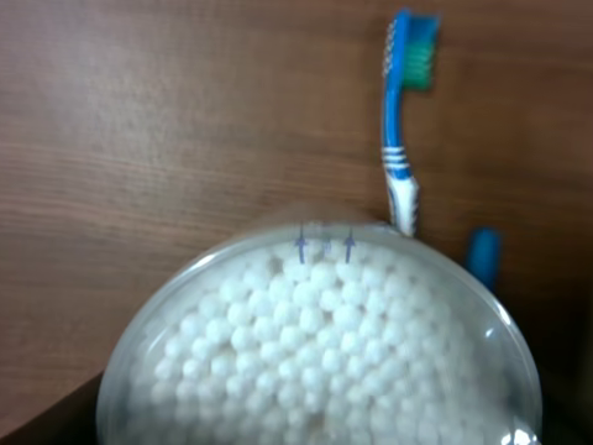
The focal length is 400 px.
How far back from the lens is the spot at <329, 203>? Answer: 185 mm
What is the distance between the camera and the spot at <433, 106>? Answer: 178 mm
dist the spot at <5, 76> to the spot at <567, 202>? Answer: 263 mm
how far away is the spot at <472, 197> from the spot at <158, 74> Answer: 153 mm
How far would I have to move to get from the spot at <329, 203> to the spot at <433, 106> in a straight line? Answer: 65 mm
What's the distance to the spot at <5, 76> from the camera position? Answer: 187 mm
Please report the distance between the lens and the spot at <567, 202>. Answer: 179 mm
What's the camera's distance to the spot at <472, 197>? Answer: 181 mm
